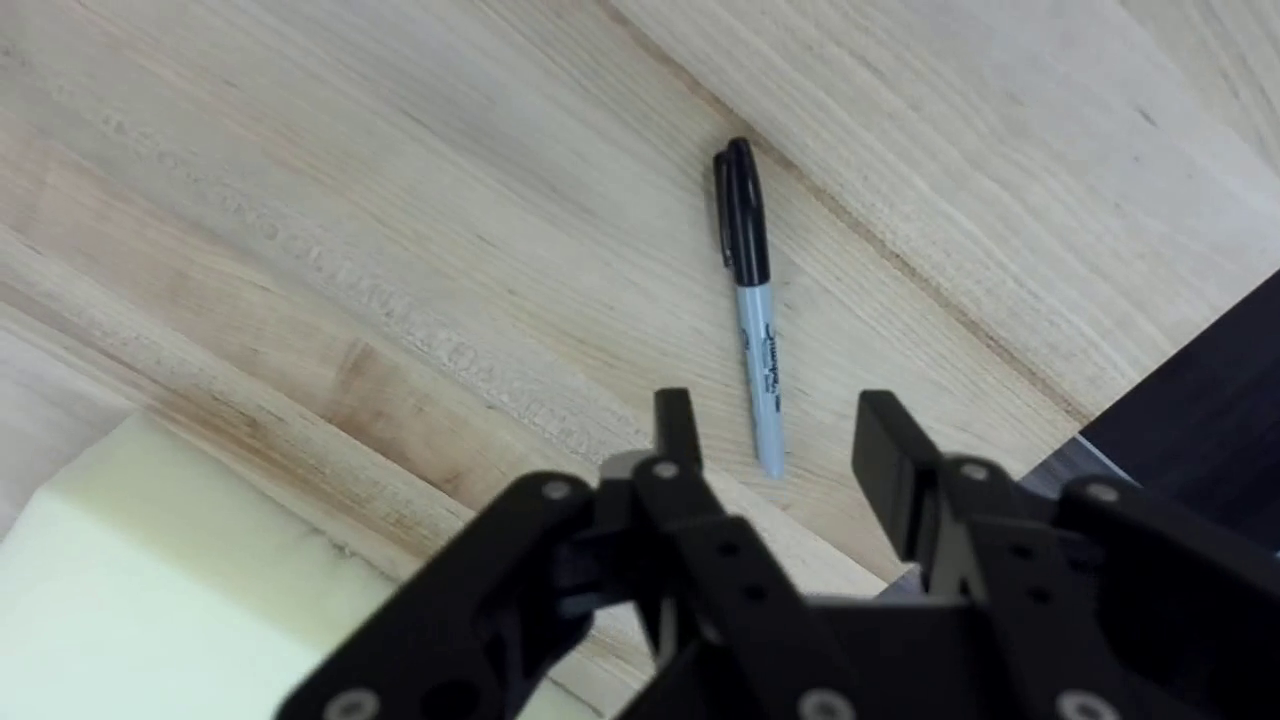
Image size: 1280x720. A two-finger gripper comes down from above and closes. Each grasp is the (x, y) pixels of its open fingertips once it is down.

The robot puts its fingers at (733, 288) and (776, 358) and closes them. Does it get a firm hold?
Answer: No

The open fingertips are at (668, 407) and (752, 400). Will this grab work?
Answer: No

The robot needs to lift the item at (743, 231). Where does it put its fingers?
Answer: [[711, 330], [799, 318]]

